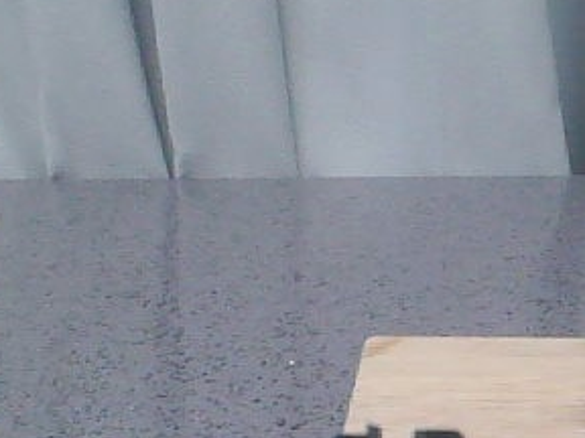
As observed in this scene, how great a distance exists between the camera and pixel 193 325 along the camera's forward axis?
0.45 metres

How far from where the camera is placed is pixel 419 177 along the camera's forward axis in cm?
70.1

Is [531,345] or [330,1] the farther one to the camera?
[330,1]

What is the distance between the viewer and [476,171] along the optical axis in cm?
69.3

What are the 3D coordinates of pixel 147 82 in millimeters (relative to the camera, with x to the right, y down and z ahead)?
(-98, -93, 700)

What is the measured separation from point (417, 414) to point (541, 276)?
192 millimetres

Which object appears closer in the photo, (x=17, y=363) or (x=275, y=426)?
(x=275, y=426)

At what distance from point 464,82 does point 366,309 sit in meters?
0.27

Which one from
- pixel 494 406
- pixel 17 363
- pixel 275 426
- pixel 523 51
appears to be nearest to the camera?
pixel 494 406

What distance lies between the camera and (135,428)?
358 mm

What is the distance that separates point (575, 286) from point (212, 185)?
30.6 cm

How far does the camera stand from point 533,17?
65.8cm

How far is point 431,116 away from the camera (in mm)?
688

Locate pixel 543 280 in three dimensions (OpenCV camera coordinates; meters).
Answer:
(0.123, 0.030, 0.480)

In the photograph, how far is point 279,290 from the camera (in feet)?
1.60

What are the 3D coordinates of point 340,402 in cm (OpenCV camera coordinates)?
(1.8, 6.8, 36.7)

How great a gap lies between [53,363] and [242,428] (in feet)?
0.35

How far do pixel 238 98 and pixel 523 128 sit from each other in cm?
19.6

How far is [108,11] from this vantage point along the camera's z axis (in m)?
0.68

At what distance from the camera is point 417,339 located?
1.228ft

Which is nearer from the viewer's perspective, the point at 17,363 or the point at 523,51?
the point at 17,363

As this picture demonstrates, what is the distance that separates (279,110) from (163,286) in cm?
22.5

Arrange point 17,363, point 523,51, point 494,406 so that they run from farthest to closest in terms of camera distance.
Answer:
point 523,51 > point 17,363 > point 494,406
